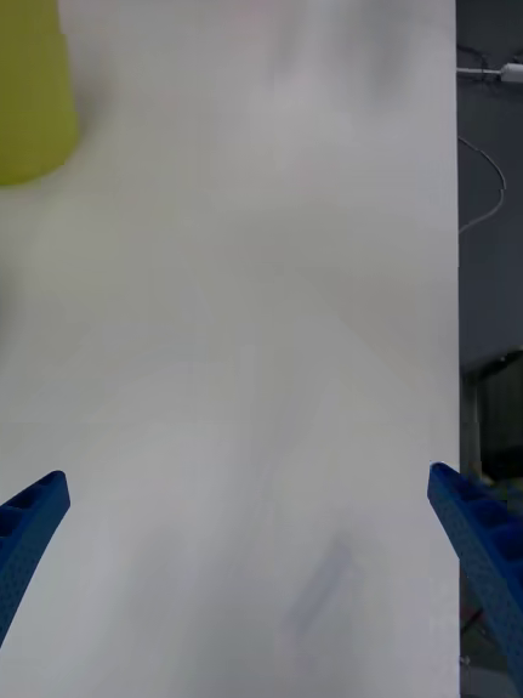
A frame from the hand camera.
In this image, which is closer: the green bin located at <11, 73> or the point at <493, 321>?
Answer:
the green bin located at <11, 73>
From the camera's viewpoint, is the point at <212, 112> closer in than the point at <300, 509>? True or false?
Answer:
false
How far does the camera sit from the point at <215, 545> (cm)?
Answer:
approximately 36.5 centimetres
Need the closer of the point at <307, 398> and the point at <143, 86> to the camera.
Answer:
the point at <307, 398>
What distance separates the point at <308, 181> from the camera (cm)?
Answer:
approximately 52.8 centimetres
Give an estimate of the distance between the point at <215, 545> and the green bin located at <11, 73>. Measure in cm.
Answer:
approximately 41.5 centimetres
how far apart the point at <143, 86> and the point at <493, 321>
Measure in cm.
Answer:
approximately 126.4 centimetres
